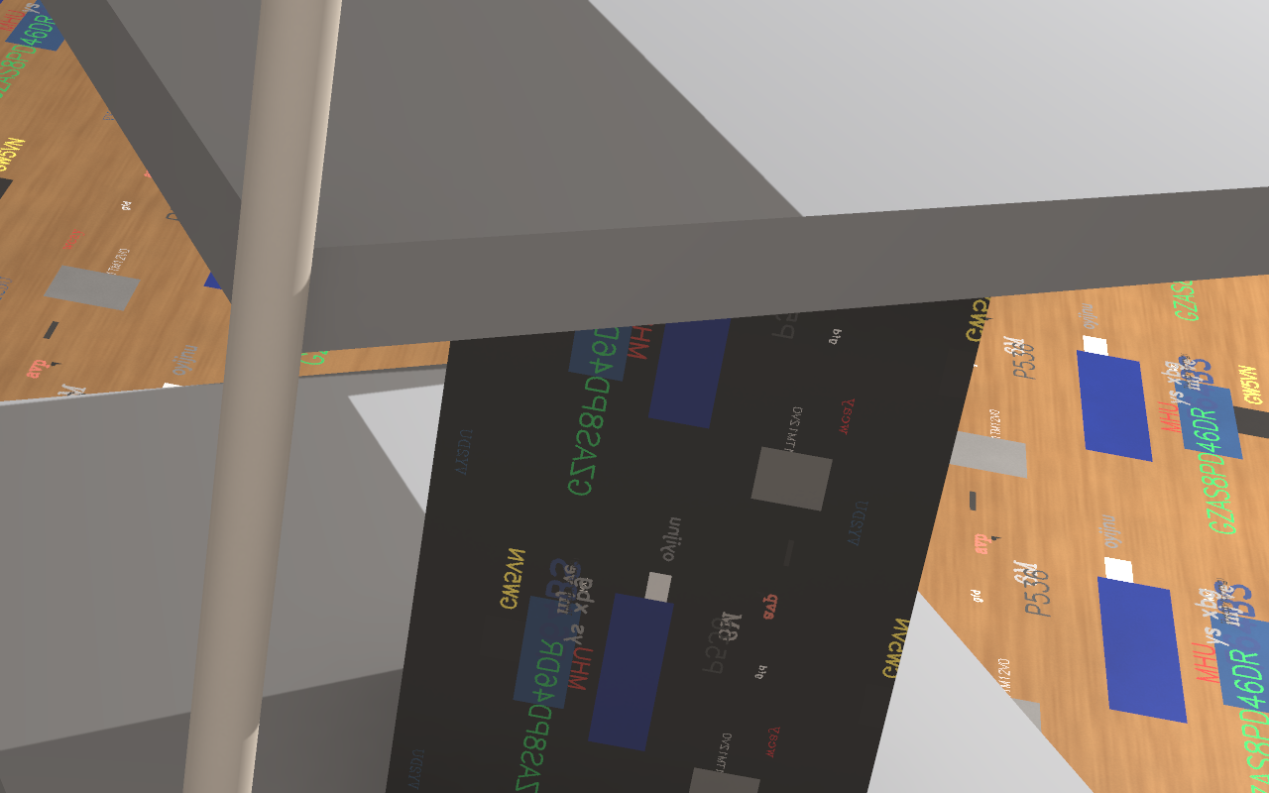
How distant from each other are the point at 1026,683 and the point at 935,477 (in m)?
0.522

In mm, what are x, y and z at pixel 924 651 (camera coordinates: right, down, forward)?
(68, 60, 668)

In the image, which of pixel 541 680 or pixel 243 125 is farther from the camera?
pixel 541 680

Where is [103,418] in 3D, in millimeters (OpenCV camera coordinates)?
(-131, 6, 699)

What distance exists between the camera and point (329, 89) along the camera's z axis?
37.8 centimetres

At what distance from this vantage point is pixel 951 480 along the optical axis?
45.11 inches

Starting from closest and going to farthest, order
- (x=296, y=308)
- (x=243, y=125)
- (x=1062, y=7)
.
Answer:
(x=296, y=308), (x=243, y=125), (x=1062, y=7)

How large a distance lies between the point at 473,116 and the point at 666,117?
0.032 metres

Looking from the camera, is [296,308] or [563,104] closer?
[296,308]

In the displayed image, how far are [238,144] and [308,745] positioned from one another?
21.3cm

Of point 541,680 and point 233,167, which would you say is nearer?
point 233,167

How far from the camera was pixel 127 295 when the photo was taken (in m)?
1.170

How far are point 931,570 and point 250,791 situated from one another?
26.38 inches

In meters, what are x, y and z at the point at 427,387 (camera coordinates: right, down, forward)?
(-0.054, -0.002, 0.738)

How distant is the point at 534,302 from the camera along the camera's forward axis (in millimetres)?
415

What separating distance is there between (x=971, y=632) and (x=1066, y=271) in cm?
60.7

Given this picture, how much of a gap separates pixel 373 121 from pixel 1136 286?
0.938 metres

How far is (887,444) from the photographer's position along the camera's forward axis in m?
0.518

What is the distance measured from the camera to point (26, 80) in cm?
133.2

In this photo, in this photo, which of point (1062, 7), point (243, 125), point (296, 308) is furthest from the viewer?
point (1062, 7)

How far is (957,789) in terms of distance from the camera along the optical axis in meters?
0.623

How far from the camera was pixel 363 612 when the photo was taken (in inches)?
25.41

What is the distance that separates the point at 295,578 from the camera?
653mm
